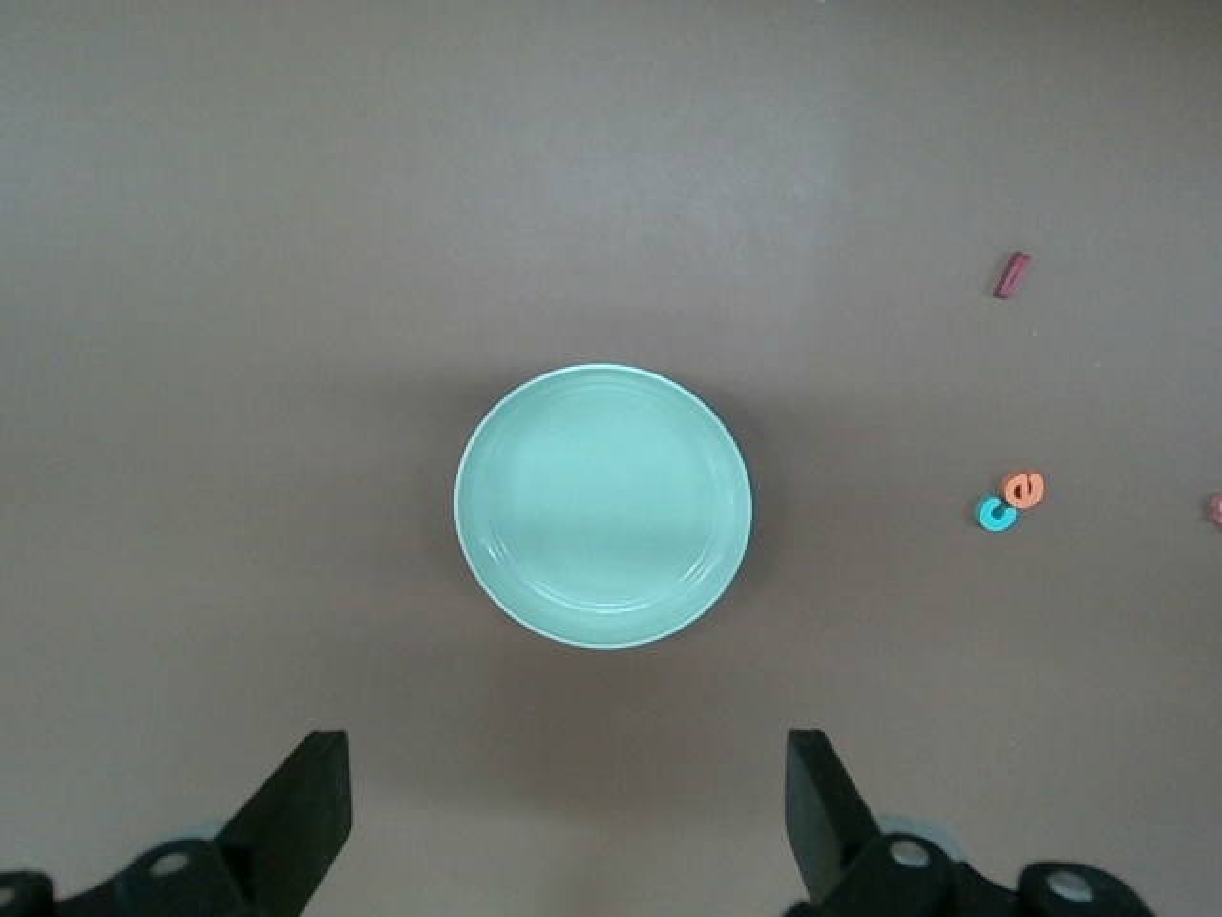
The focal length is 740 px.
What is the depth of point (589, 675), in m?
0.550
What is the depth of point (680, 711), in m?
0.555
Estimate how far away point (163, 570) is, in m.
0.542
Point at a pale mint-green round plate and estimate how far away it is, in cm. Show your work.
Position in the image: (604, 488)
Endpoints: (500, 403), (705, 608)
Apparent span = √((705 - 500)² + (608 - 403)²) = 290 px
Actual span ≈ 19.6 cm
Distance from the camera = focal length × actual span / apparent span = 740 × 19.6 / 290 = 50.0 cm
